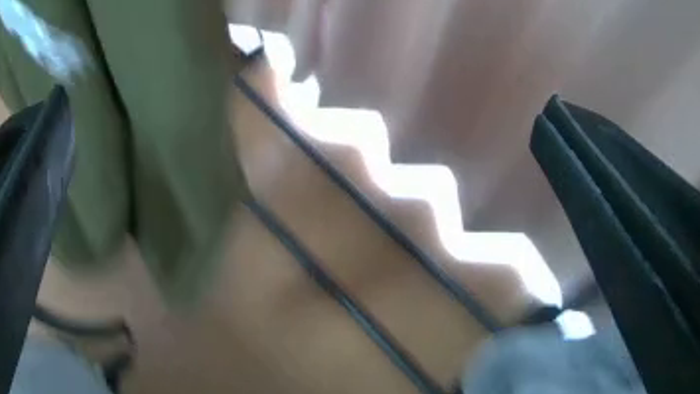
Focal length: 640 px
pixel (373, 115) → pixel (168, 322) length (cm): 51.2
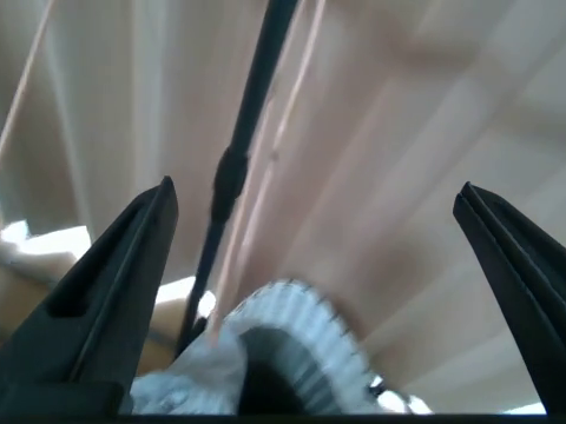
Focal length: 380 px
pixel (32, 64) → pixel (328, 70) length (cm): 47.2
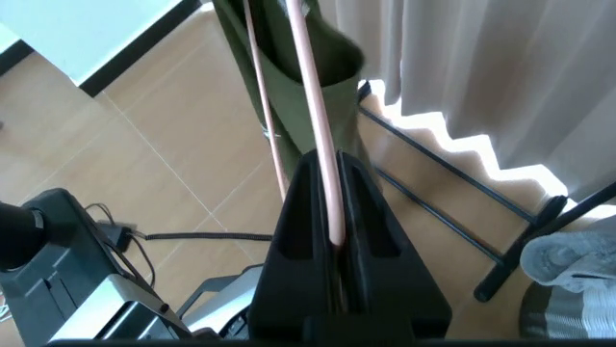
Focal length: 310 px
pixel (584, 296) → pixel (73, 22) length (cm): 202.2
